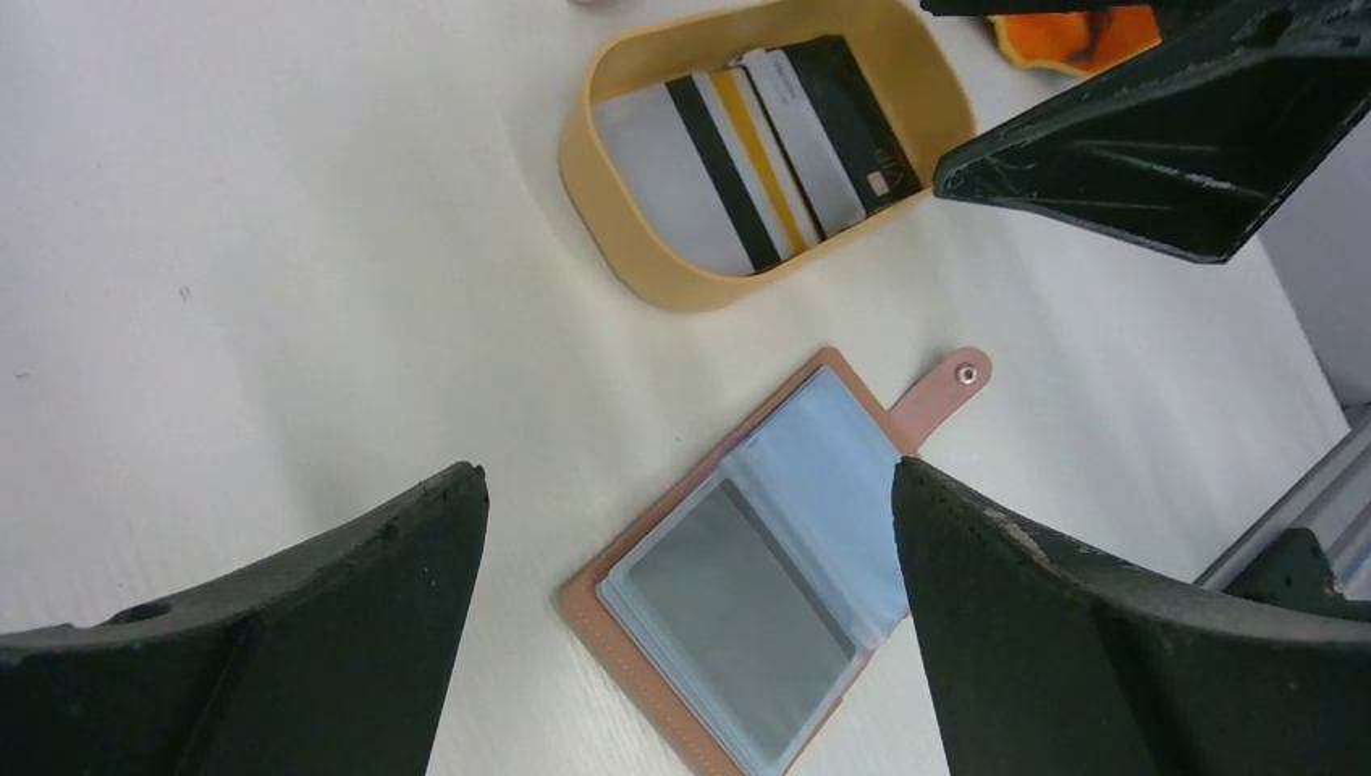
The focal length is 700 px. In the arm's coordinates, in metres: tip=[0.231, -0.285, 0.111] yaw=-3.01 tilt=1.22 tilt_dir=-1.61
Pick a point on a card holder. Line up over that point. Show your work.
Card holder: at (734, 607)
Spot straight below the gripper: (564, 525)
Offset right in the picture ~ 0.060 m
Offset up in the picture ~ -0.027 m
Picture right, in the arm's axes = (cos(yaw), sin(yaw)) = (cos(-3.01), sin(-3.01)) = (-0.991, -0.131)
Picture up, in the arm's axes = (-sin(yaw), cos(yaw)) = (0.131, -0.991)
Move = offset right * picture right + offset up * picture up = 0.060 * (-0.991, -0.131) + (-0.027) * (0.131, -0.991) = (-0.063, 0.019) m
Target = tip + move = (0.231, -0.285) + (-0.063, 0.019) = (0.168, -0.266) m
Distance to move = sqrt((-0.063)**2 + 0.019**2) = 0.066 m
Lined up before the move (within 0.02 m)? 0.066 >= 0.02, so no
